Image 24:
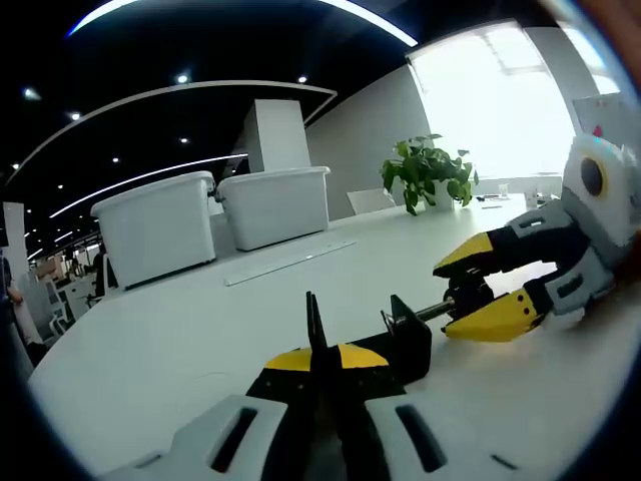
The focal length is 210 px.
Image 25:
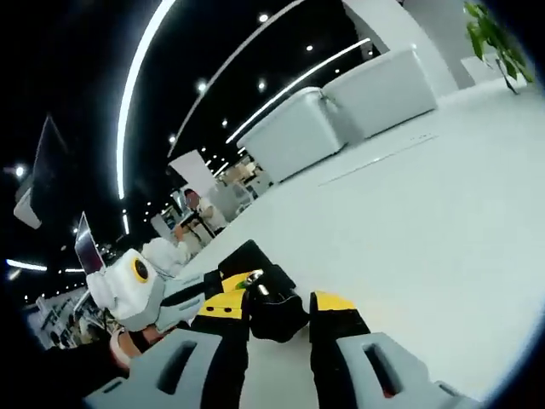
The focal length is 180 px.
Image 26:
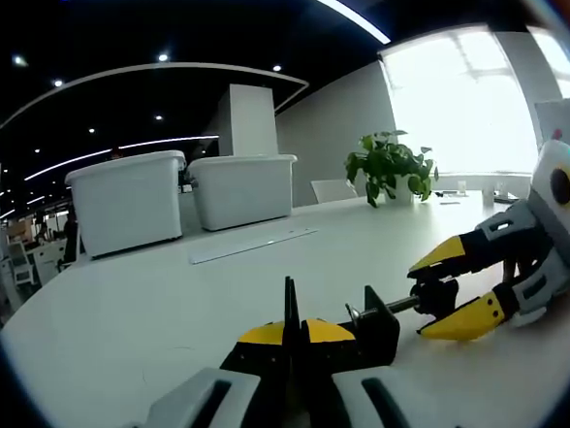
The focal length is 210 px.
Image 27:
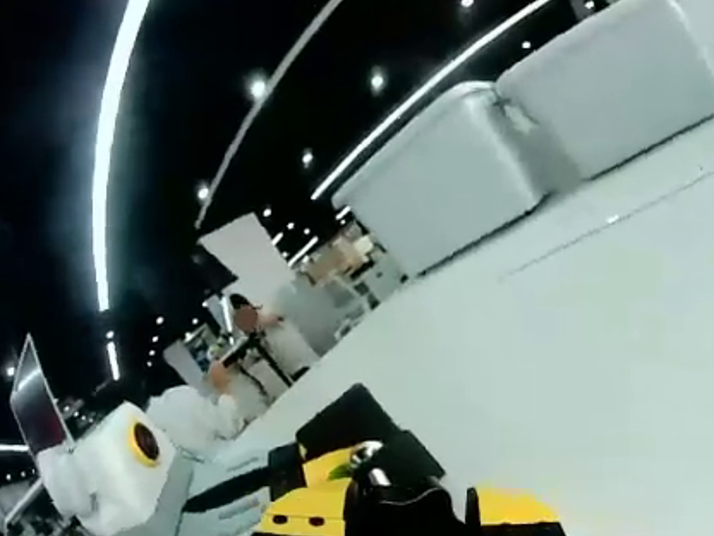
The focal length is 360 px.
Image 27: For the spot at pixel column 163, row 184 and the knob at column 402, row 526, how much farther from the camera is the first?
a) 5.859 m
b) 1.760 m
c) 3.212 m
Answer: c
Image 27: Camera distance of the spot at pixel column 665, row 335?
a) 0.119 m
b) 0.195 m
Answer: a
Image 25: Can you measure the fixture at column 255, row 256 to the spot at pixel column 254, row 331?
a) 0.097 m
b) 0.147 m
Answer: a
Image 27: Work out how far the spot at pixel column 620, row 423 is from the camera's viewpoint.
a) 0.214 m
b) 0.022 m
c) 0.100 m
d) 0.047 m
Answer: c
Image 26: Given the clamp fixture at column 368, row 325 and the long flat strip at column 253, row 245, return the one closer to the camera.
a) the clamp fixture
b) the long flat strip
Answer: a
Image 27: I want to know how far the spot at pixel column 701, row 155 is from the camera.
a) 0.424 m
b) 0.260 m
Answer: b
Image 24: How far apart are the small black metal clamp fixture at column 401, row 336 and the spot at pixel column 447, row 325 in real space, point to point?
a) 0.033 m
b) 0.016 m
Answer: a
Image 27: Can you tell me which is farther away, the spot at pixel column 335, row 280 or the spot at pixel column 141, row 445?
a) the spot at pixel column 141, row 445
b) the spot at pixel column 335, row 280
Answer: b
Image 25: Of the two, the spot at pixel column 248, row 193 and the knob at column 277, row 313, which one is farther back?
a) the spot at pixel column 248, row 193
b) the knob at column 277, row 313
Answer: a
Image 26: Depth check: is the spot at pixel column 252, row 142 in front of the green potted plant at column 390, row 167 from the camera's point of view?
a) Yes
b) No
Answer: b
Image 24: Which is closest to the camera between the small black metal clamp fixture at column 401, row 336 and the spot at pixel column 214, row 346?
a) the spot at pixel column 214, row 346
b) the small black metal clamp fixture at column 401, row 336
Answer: b
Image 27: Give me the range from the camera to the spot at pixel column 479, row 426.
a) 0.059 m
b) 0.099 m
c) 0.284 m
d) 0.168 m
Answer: d
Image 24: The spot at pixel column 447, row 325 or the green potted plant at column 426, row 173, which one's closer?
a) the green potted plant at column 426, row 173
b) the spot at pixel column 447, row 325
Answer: b
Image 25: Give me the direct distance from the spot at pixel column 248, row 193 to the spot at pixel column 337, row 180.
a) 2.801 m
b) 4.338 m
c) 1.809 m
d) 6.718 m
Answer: a
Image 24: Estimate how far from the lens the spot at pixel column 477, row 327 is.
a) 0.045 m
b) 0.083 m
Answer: b
